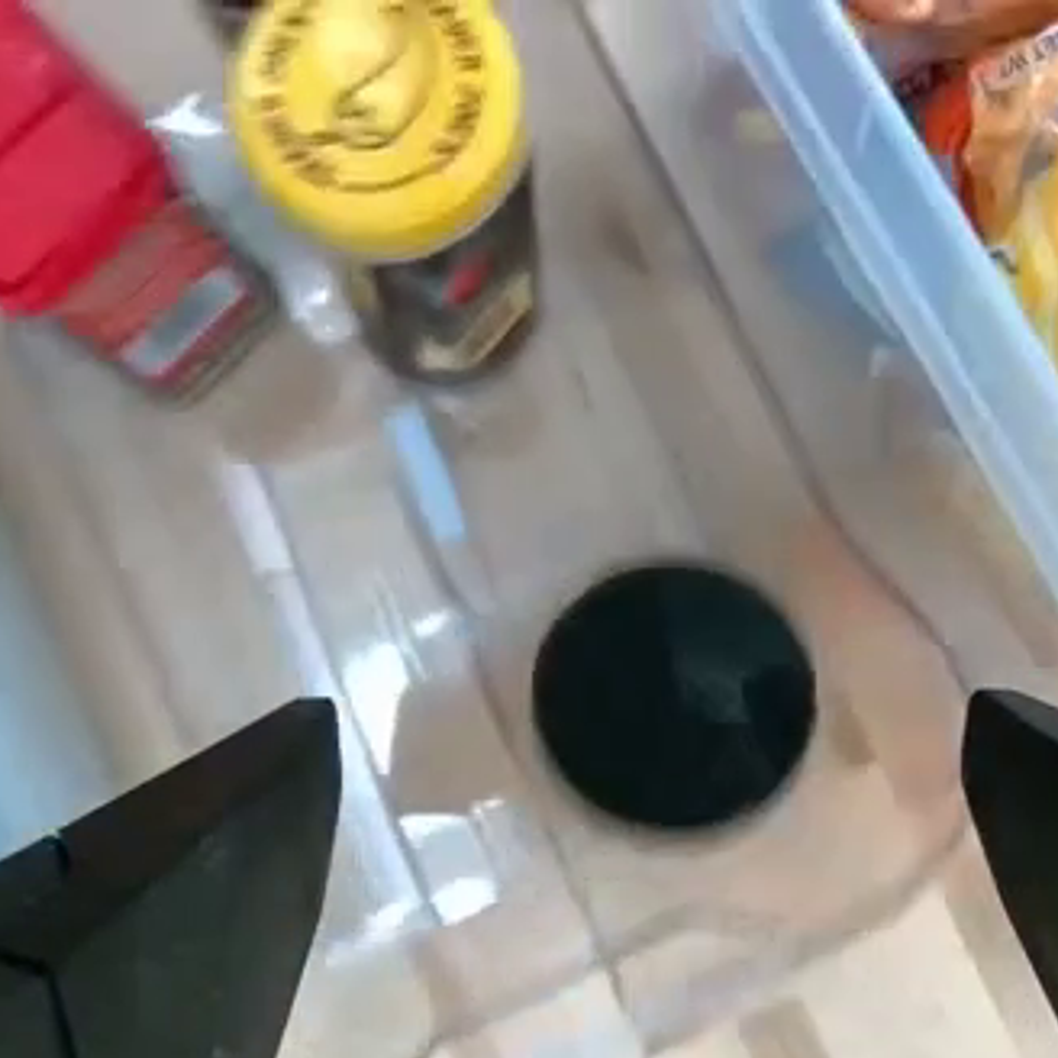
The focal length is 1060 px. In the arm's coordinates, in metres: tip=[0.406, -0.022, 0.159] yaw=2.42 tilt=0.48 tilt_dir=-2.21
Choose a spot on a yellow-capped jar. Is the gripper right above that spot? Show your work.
Yellow-capped jar: pixel (385, 133)
Where the gripper would land: (647, 726)
Error right in the picture ≈ -0.043 m
Error up in the picture ≈ 0.096 m
Picture right, in the arm's axes = (cos(yaw), sin(yaw)) = (cos(2.42), sin(2.42)) = (-0.751, 0.661)
Picture up, in the arm's axes = (-sin(yaw), cos(yaw)) = (-0.661, -0.751)
Move = error right * picture right + error up * picture up = -0.043 * (-0.751, 0.661) + 0.096 * (-0.661, -0.751) = (-0.031, -0.101) m
Goal = tip + move = (0.406, -0.022) + (-0.031, -0.101) = (0.375, -0.123) m
Length of the move = sqrt((-0.031)^2 + (-0.101)^2) = 0.106 m
Lined up (within 0.02 m)? 0.106 >= 0.02, so no
